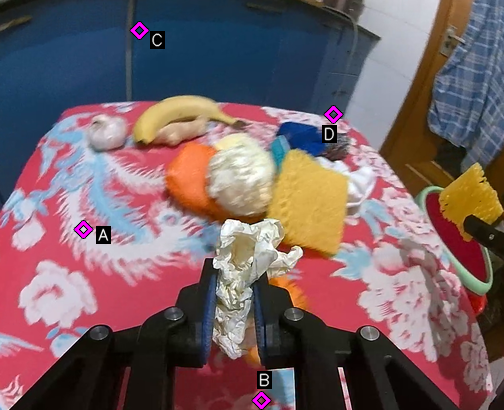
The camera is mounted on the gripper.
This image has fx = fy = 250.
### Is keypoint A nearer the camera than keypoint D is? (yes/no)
Yes.

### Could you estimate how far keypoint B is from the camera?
5.0 inches.

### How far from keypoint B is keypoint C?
23.5 inches.

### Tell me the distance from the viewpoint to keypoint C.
14.7 inches.

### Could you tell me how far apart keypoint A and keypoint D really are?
52.0 inches.

